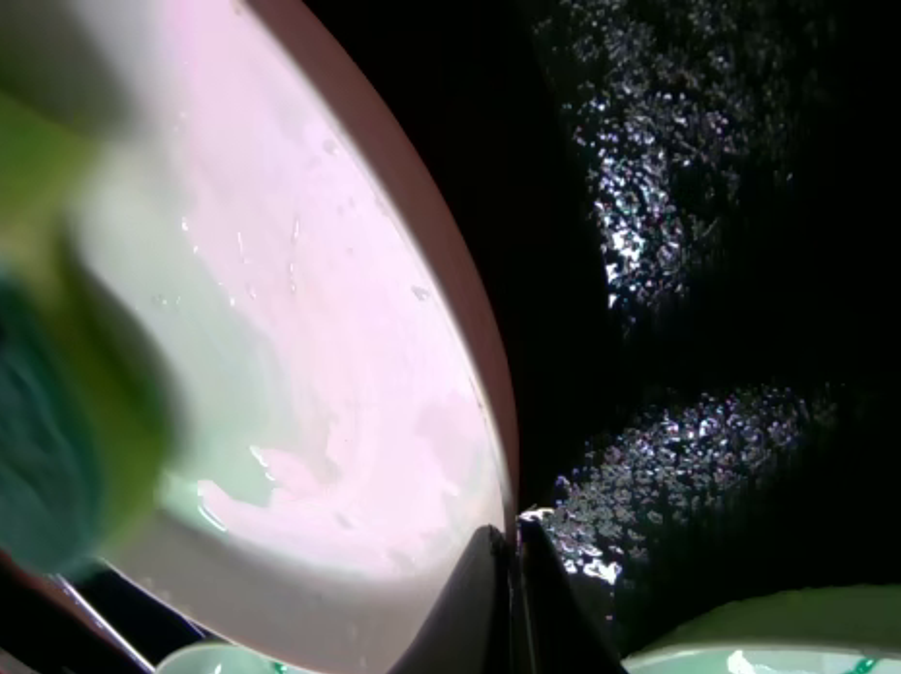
**Question:** Is the wet tray located at (x=818, y=231) on the left or right of the gripper as seen in the photo? Answer in JSON.
**Answer:** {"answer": "right"}

**Question:** In this picture, how far from the camera is the wet tray located at (x=818, y=231)? Use m. Answer in JSON.
**Answer:** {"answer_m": 0.076}

